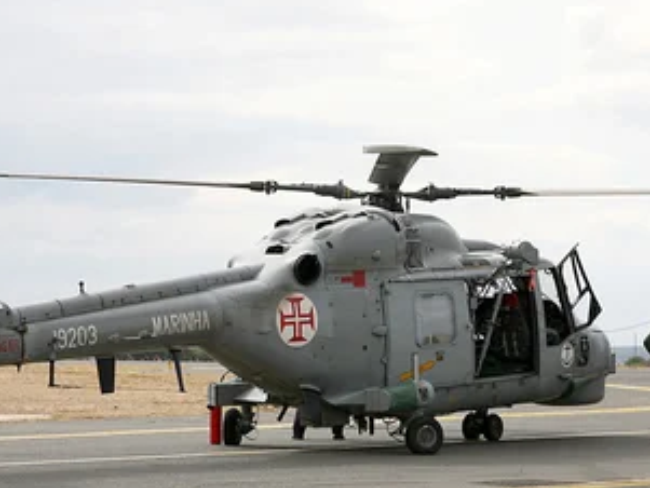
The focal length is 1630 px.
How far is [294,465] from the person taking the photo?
20.9 metres

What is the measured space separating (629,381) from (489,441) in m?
28.8

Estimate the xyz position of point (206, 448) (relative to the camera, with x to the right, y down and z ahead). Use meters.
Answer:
(-1.75, 3.01, 23.97)

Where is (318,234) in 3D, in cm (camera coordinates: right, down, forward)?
(-9, -14, 2303)

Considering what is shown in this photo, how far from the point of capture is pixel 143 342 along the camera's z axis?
21181 mm

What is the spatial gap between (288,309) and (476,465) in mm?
3458

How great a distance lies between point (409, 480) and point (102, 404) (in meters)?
19.1

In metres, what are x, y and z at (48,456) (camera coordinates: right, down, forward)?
(-3.80, 2.93, 22.38)

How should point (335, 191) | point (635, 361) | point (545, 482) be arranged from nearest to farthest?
1. point (545, 482)
2. point (335, 191)
3. point (635, 361)

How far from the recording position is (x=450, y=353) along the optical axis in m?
23.6

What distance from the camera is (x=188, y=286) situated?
22.0m

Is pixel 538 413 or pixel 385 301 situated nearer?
pixel 385 301

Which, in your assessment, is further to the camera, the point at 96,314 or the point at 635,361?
the point at 635,361

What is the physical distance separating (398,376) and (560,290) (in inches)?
141

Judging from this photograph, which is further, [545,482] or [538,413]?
[538,413]

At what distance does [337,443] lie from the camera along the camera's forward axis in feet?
81.8

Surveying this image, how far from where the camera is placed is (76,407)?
36.4 meters

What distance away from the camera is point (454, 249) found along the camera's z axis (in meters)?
24.3

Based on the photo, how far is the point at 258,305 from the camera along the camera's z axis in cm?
2229

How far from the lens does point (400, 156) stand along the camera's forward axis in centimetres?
2309

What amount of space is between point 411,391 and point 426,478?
364 centimetres

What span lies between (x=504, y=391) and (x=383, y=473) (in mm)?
5121

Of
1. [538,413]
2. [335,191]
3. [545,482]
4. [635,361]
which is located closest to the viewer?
[545,482]
